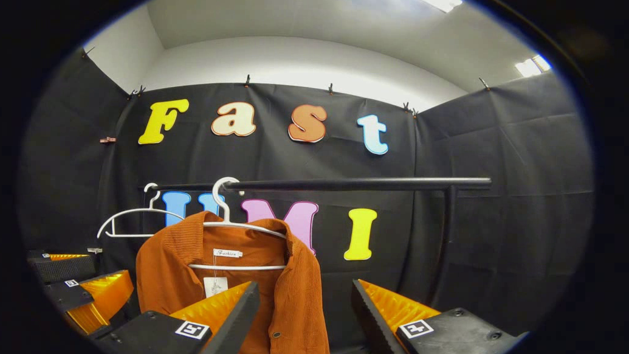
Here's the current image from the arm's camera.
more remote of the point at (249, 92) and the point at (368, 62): the point at (368, 62)
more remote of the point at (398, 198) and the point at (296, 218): the point at (398, 198)
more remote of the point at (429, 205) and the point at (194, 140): the point at (429, 205)
